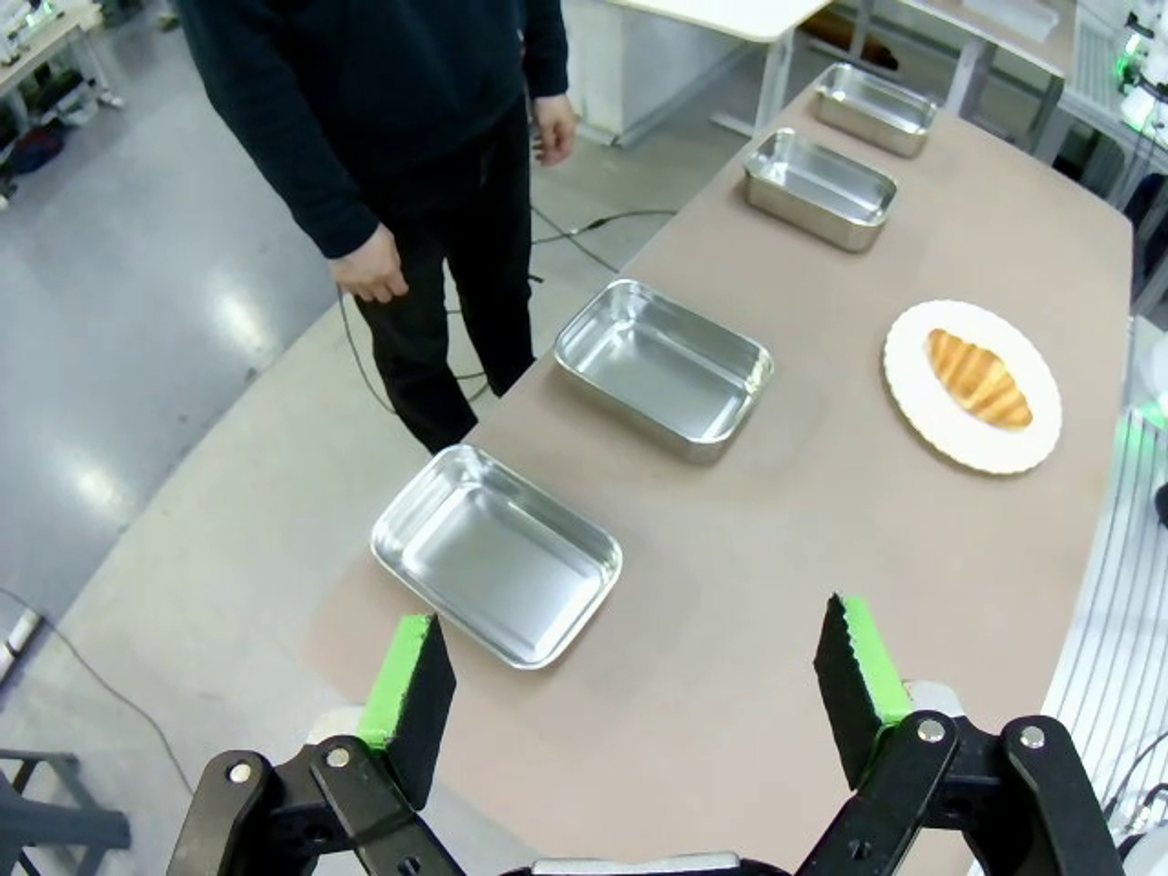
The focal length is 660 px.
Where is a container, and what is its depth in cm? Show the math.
Pixel: (497, 553)
Opposite edges: (448, 617), (543, 490)
Apparent size = sqrt((543 - 448)**2 + (617 - 490)**2) = 159 px
Physical size ~ 13.0 cm
Depth = focal length * physical size / apparent size = 660 * 13.0 / 159 = 54.0 cm
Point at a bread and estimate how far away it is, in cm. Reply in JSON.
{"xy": [979, 375], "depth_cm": 60.1}
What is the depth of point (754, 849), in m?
0.435
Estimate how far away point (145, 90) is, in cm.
286.1
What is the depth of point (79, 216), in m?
2.287
